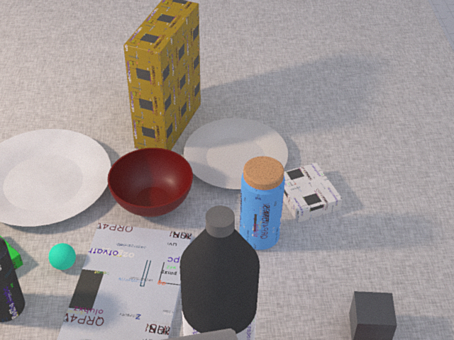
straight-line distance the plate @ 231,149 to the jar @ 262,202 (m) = 0.255
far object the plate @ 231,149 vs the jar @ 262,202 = plate
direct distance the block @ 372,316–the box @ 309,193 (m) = 0.259
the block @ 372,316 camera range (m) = 0.935
